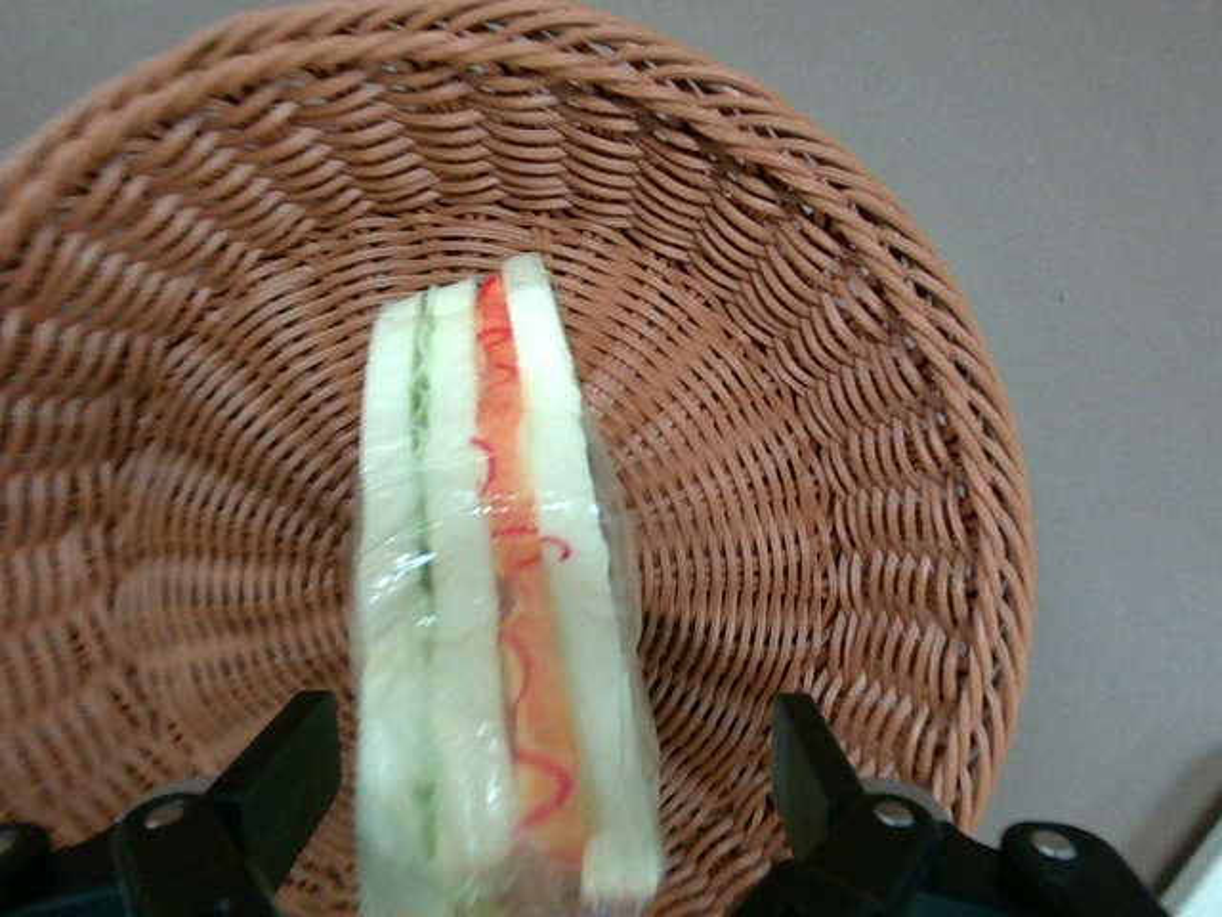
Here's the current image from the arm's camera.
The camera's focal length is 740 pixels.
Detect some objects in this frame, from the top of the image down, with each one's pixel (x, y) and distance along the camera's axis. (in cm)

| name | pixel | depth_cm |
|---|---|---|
| brown wicker basket | [808, 428] | 22.4 |
| wrapped sandwich | [508, 742] | 12.1 |

